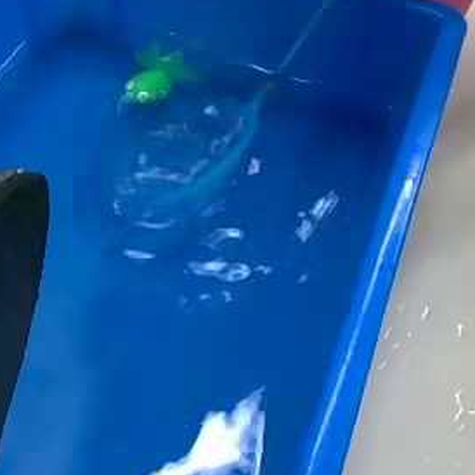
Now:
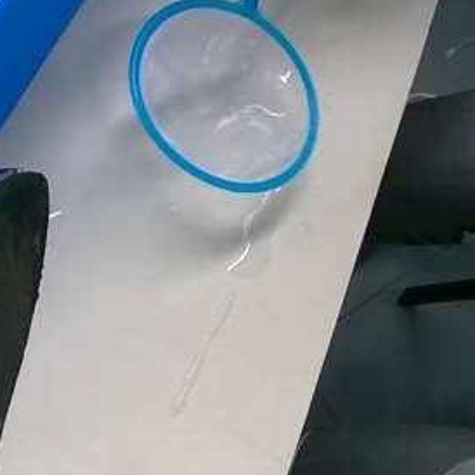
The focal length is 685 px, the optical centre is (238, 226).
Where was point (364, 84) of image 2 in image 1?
out of view
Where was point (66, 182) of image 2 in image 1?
out of view
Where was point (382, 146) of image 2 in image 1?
out of view
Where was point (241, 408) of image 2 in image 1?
out of view
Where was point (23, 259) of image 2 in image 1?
on the gripper
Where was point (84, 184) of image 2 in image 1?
out of view
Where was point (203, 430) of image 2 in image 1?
out of view
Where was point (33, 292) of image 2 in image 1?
on the gripper
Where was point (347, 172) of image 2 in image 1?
out of view
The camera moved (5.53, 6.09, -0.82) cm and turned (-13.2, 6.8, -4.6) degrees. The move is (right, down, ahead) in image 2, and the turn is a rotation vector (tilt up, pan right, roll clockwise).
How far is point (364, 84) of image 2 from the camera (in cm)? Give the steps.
Same point in image 1: out of view, so can't triangulate
Depth by eye ≈ 32.9 cm
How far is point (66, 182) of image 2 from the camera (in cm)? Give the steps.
Same point in image 1: out of view, so can't triangulate
Depth by eye ≈ 26.8 cm
